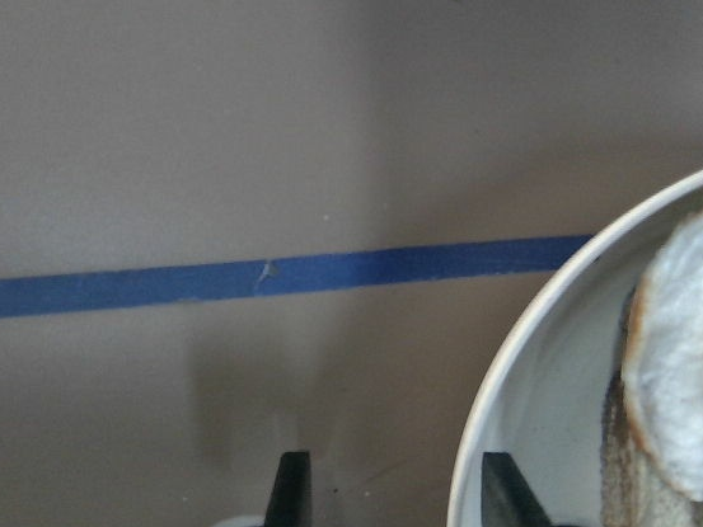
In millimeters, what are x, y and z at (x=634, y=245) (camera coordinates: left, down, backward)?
(-77, -5, -161)

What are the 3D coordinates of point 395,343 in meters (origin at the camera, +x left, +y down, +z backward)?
(-0.013, 0.023, -0.166)

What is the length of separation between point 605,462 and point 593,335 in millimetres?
38

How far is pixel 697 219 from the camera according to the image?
0.150 metres

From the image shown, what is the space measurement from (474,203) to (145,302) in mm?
92

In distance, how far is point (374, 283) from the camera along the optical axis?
0.163m

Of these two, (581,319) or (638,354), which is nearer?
(638,354)

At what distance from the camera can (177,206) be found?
0.150 metres

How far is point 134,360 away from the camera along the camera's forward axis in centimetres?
15.4

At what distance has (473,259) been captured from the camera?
0.166 meters

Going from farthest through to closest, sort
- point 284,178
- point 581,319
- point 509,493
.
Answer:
1. point 581,319
2. point 284,178
3. point 509,493

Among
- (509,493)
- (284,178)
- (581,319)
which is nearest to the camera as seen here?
(509,493)

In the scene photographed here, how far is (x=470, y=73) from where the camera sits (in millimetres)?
158

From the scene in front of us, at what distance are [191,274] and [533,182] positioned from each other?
97mm

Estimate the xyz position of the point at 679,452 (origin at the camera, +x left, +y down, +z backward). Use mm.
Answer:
(-88, 51, -157)

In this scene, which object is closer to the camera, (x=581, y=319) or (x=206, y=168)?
(x=206, y=168)

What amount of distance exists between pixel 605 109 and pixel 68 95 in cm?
14.1

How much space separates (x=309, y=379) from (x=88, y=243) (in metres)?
0.068

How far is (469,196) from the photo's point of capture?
16.4 cm

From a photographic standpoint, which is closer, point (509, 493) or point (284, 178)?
point (509, 493)

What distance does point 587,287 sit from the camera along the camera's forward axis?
0.567 feet

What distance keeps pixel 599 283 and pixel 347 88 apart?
0.092 meters

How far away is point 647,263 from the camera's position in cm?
16.5
